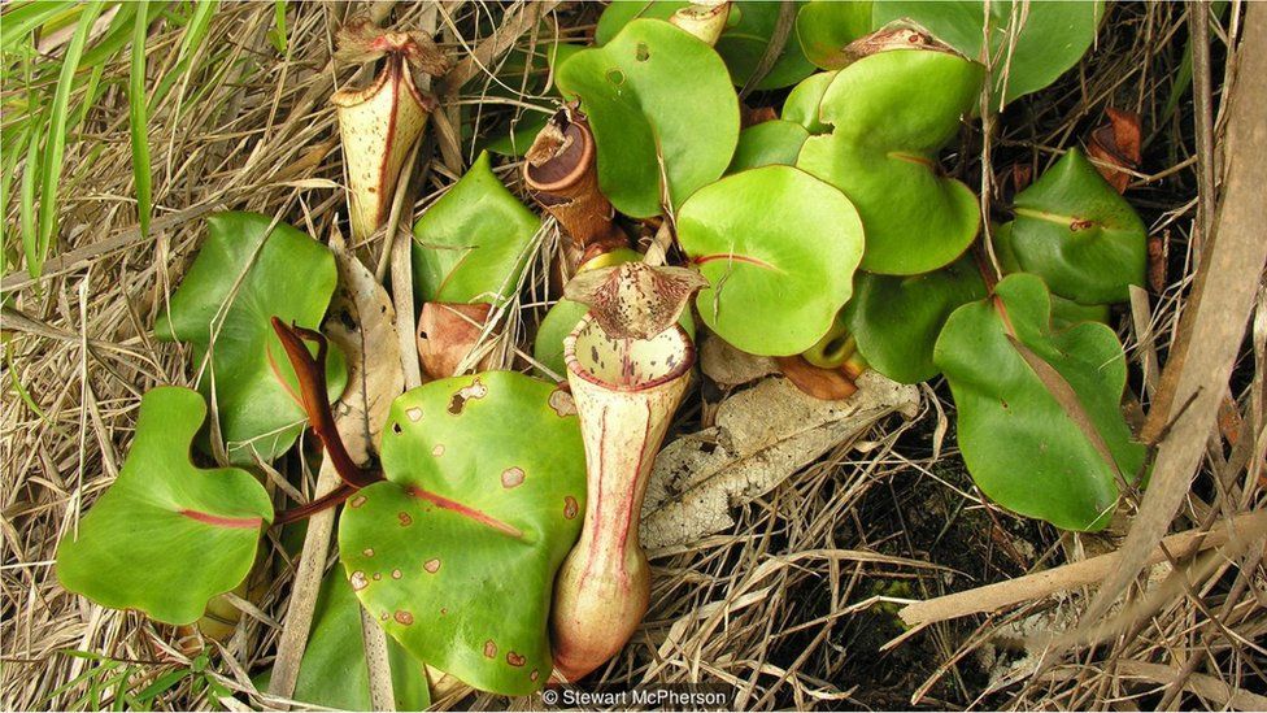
Determine whether the leaf with red midrib at (166,521) is wider than 90 millimetres.

yes

How far is the leaf with red midrib at (166,521) from where the picture was taken? No need to be exact.

666 millimetres

